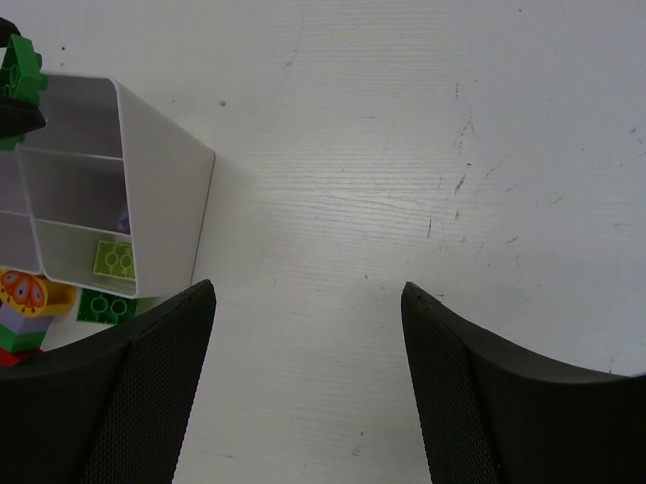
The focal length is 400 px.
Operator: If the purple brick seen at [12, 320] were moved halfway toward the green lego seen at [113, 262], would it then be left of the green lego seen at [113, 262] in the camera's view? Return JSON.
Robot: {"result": "yes"}
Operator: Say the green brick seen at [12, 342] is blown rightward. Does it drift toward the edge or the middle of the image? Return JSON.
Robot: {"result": "the middle"}
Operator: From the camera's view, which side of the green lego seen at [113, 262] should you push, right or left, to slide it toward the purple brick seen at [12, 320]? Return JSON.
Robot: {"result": "right"}
